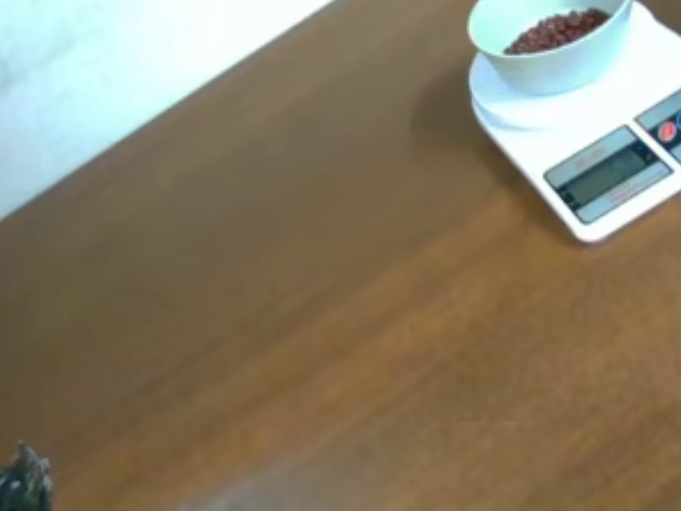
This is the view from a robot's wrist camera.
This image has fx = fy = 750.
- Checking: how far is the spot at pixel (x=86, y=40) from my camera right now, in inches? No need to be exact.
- Depth: 32 inches.
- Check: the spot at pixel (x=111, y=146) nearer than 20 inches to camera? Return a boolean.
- False
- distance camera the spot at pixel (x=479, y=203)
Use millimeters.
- Approximately 544 millimeters.
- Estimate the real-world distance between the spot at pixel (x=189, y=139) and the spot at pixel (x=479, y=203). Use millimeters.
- They're about 374 millimeters apart.
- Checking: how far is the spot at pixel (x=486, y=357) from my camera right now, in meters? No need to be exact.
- The spot at pixel (x=486, y=357) sits about 0.46 meters away.
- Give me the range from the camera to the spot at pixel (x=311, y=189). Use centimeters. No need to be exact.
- 65 centimeters or so.
